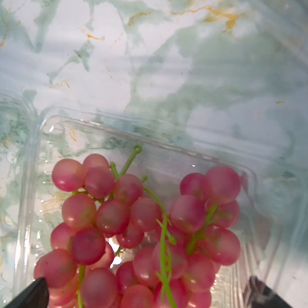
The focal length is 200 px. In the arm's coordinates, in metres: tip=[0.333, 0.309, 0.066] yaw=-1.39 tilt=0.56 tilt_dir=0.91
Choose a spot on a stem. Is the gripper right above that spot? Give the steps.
Stem: pixel (130, 161)
Spot straight below the gripper: (171, 245)
Error right in the picture: about -0.031 m
Error up in the picture: about 0.057 m
Picture right, in the arm's axes = (cos(yaw), sin(yaw)) = (cos(-1.39), sin(-1.39)) = (0.180, -0.984)
Picture up, in the arm's axes = (-sin(yaw), cos(yaw)) = (0.984, 0.180)
Move = error right * picture right + error up * picture up = -0.031 * (0.180, -0.984) + 0.057 * (0.984, 0.180) = (0.051, 0.041) m
New position = tip + move = (0.333, 0.309) + (0.051, 0.041) = (0.384, 0.350) m
Length of the move = sqrt(0.051^2 + 0.041^2) = 0.065 m
Lined up (within 0.02 m)? 0.065 >= 0.02, so no
